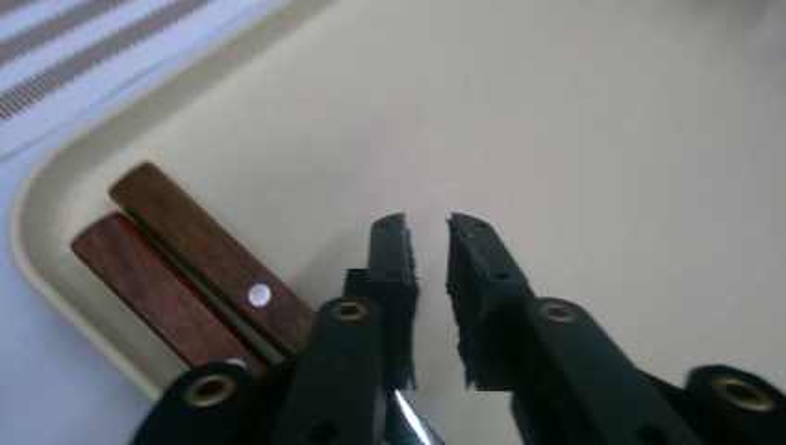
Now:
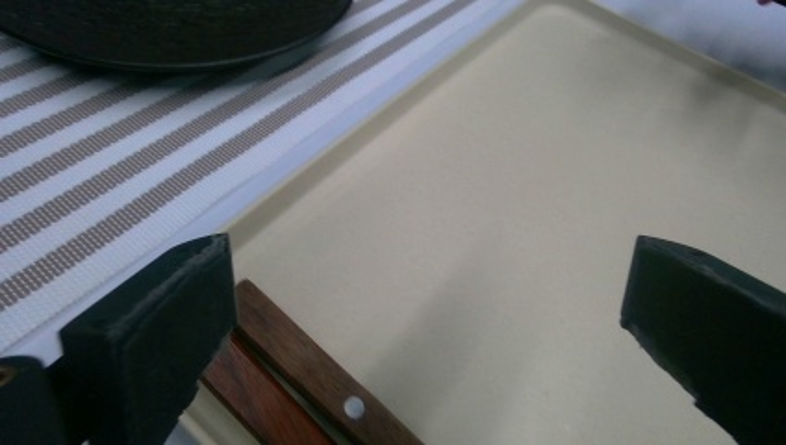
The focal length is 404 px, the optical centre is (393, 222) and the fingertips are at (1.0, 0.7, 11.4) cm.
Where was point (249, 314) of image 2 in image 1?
[148, 197]
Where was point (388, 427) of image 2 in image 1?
[297, 316]
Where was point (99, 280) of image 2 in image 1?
out of view
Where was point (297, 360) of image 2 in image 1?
[198, 246]
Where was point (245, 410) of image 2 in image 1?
[136, 298]
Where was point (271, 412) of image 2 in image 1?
[166, 300]
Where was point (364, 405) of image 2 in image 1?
[271, 292]
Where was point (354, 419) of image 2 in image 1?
[258, 307]
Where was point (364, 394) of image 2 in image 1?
[273, 281]
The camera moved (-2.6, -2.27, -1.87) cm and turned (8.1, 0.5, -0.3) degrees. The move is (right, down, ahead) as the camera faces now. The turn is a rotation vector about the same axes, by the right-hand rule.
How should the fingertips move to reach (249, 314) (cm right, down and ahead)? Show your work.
Match in image 1: (148, 197)
Lens distortion: small
Corrected for the turn = (148, 197) rotated by (-8.1, -0.5, 0.3) degrees = (143, 253)
Disparity in x = 143 − 249 = -106 px
Pixels from centre = 143 − 393 = -250 px
Depth = (focal length × move right − pixels from centre × move ahead) ÷ disparity = (404 × (-2.6) − (-250) × (-1.87)) ÷ (-106) = (-1050.4 − 467.5) ÷ (-106) = -1517.9 ÷ (-106) = 14.3 cm
Right of the camera = (x − centre x) × depth ÷ focal length = (249 − 393) × 14.3 ÷ 404 = -5.1 cm
Down from the camera = (y − centre y) × depth ÷ focal length = (314 − 222) × 14.3 ÷ 404 = 3.3 cm
From the fingertips = (right, down, depth) − fingertips = (-5.1, 3.3, 14.3) − (1.0, 0.7, 11.4) = (-6.1, 2.6, 2.9) cm
If I closed now, would that point be between the fingertips? no
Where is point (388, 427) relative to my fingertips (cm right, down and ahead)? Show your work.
Match in image 1: (297, 316)
Lens distortion: small
Corrected for the turn = (297, 316) rotated by (-8.1, -0.5, 0.3) degrees = (288, 378)
Disparity in x = 288 − 388 = -100 px
Pixels from centre = 288 − 393 = -105 px
Depth = (focal length × move right − pixels from centre × move ahead) ÷ disparity = (404 × (-2.6) − (-105) × (-1.87)) ÷ (-100) = (-1050.4 − 196.35) ÷ (-100) = -1246.75 ÷ (-100) = 12.5 cm
Right of the camera = (x − centre x) × depth ÷ focal length = (388 − 393) × 12.5 ÷ 404 = -0.2 cm
Down from the camera = (y − centre y) × depth ÷ focal length = (427 − 222) × 12.5 ÷ 404 = 6.3 cm
From the fingertips = (right, down, depth) − fingertips = (-0.2, 6.3, 12.5) − (1.0, 0.7, 11.4) = (-1.2, 5.6, 1.1) cm
If I closed now, would that point be between the fingertips? no
